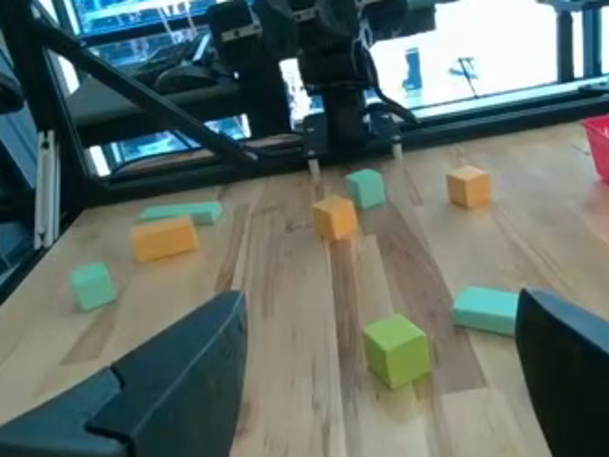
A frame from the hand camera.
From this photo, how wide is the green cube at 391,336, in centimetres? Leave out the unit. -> 4.0
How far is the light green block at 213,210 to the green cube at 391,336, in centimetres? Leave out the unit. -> 35.5
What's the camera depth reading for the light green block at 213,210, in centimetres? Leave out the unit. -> 66.7
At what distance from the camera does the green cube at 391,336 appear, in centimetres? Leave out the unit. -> 36.5
